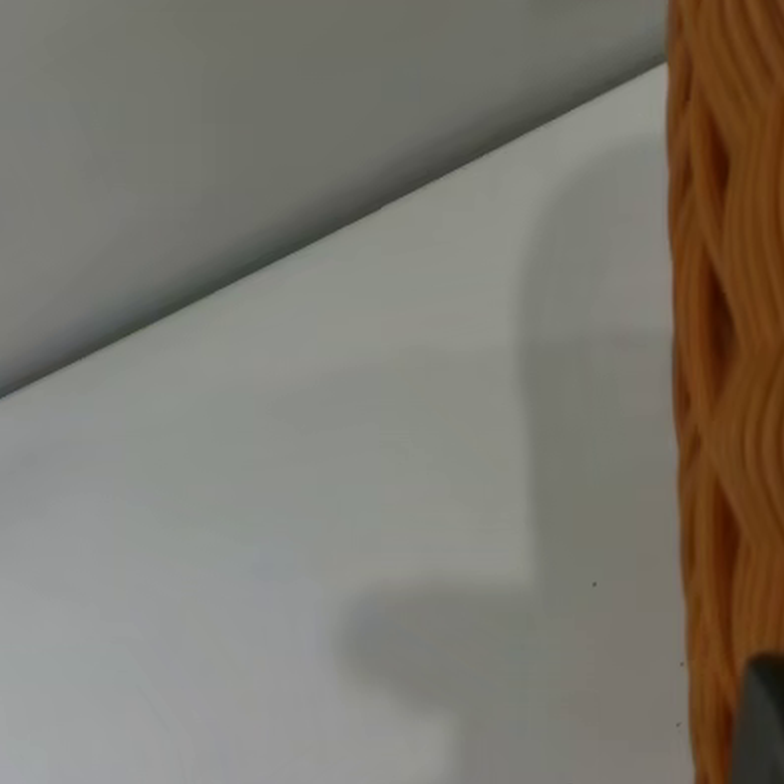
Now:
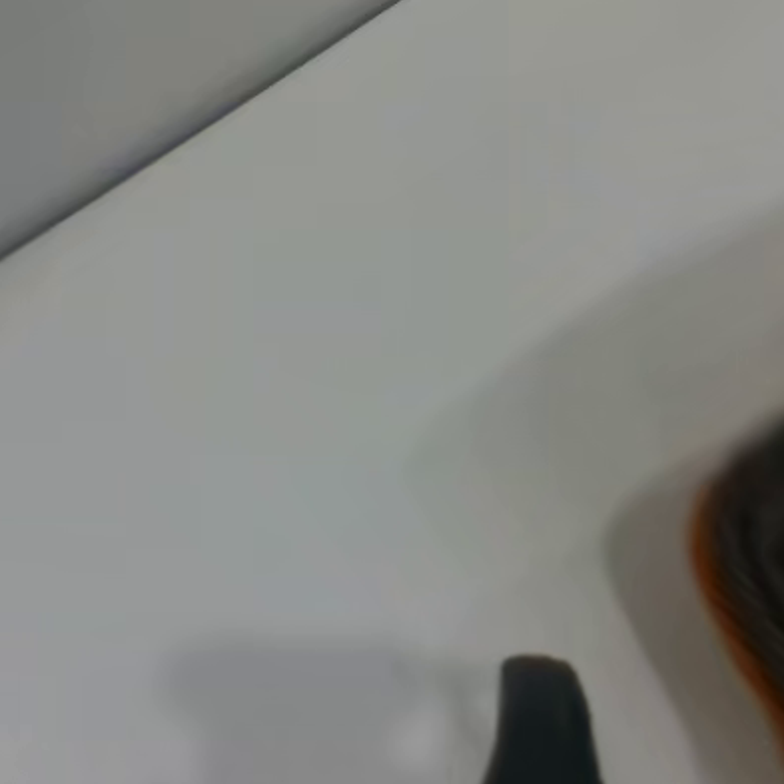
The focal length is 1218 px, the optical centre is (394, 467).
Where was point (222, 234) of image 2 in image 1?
[451, 325]
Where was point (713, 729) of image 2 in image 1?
out of view
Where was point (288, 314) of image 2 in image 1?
[529, 458]
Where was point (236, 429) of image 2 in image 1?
[425, 622]
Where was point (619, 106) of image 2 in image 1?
out of view
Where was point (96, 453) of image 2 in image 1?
[219, 623]
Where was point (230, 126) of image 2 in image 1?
[488, 170]
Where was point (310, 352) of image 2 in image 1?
[554, 521]
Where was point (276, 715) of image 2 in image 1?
out of view
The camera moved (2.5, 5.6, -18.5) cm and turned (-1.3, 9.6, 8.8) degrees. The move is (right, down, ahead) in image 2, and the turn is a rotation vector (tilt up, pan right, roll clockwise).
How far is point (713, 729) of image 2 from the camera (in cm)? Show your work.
Match in image 1: out of view, so can't triangulate
Depth by eye ≈ 51.3 cm
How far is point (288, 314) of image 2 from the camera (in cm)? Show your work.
Match in image 1: (529, 458)
Lens distortion: small
Without the rotation = (529, 458) rotated by (1.3, -9.6, -8.8) degrees = (320, 426)
Disparity in y = 426 − 314 = 112 px
Pixels from centre = 426 − 467 = -41 px
Depth = (focal length × move down − pixels from centre × move ahead) ÷ disparity = (1218 × 5.6 − (-41) × (-18.5)) ÷ 112 = (6820.8 − 758.5) ÷ 112 = 6062.3 ÷ 112 = 54.1 cm
